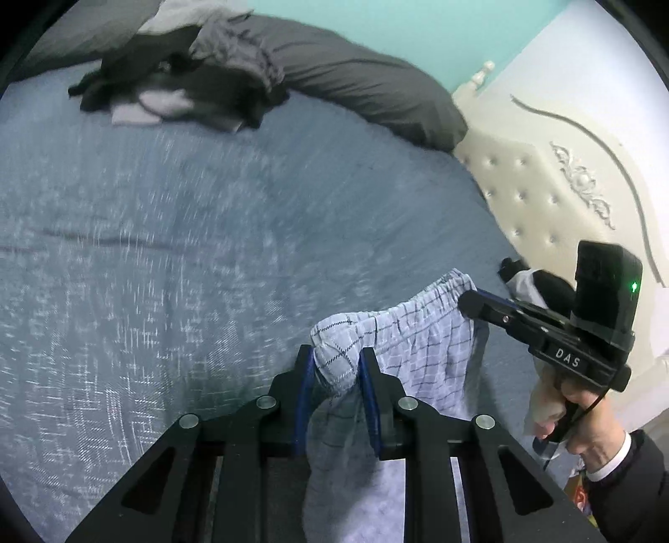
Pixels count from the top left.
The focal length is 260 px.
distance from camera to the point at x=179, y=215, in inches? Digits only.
8
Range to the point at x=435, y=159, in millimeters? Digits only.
812
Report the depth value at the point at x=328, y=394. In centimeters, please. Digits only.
11
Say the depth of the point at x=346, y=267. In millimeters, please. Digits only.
290
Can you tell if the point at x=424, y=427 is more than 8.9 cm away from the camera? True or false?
False
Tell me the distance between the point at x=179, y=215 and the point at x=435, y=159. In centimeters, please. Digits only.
88
